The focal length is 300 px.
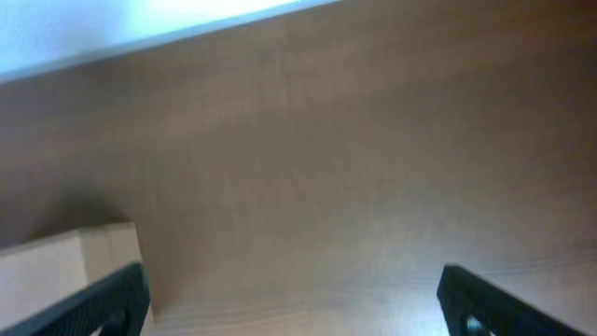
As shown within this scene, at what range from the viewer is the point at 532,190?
1.240 feet

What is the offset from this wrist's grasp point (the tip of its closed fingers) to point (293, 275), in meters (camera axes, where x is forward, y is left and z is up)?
(0.295, 0.003, -0.105)

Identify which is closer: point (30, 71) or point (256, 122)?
point (256, 122)

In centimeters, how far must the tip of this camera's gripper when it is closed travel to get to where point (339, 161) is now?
31.4

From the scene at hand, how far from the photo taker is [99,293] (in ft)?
0.234

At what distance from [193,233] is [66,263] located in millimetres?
139

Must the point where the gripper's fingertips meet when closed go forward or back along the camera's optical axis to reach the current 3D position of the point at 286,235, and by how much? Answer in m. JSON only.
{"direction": "forward", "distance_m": 0.301}

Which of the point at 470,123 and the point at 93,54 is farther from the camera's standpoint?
the point at 93,54

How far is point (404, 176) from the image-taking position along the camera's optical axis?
39.2 centimetres

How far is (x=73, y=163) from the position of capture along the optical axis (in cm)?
42.9

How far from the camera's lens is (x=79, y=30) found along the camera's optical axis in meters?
0.427

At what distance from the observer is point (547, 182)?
378mm

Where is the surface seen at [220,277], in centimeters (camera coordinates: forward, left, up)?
(39.7, 9.9, -14.5)

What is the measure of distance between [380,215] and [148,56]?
1.293 feet

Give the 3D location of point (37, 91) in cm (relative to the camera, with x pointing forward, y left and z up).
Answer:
(44.4, 38.3, 11.3)

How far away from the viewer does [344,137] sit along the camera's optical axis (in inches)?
15.87

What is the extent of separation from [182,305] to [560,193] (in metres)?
0.504

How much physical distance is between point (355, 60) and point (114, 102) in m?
0.349

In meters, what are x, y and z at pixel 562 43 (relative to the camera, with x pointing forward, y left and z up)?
(0.394, -0.350, 0.162)

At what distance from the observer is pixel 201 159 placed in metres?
0.415

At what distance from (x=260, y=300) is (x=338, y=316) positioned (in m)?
0.101

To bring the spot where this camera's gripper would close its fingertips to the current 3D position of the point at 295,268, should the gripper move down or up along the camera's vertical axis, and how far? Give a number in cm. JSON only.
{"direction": "down", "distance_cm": 9.6}

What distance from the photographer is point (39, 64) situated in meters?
0.449

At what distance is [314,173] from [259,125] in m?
0.099

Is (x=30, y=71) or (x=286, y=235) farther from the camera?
(x=30, y=71)
